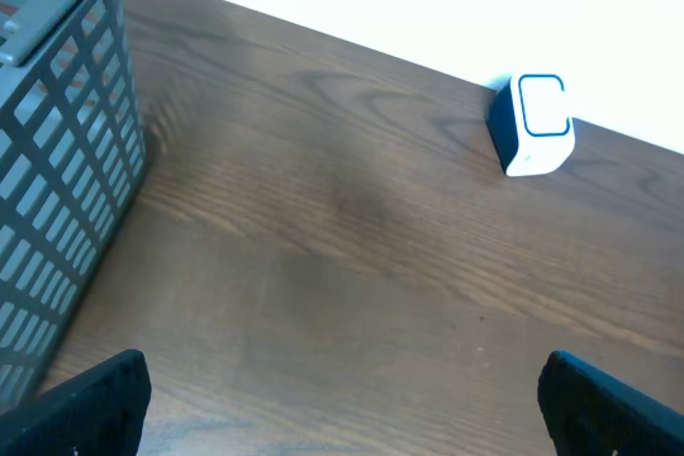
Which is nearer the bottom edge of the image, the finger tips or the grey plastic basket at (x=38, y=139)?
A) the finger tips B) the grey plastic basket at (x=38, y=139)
A
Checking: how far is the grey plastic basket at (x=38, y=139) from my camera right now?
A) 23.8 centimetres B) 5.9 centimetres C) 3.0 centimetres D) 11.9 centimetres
A
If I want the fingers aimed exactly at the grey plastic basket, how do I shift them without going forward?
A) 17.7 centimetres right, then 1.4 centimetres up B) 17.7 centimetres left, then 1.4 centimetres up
B
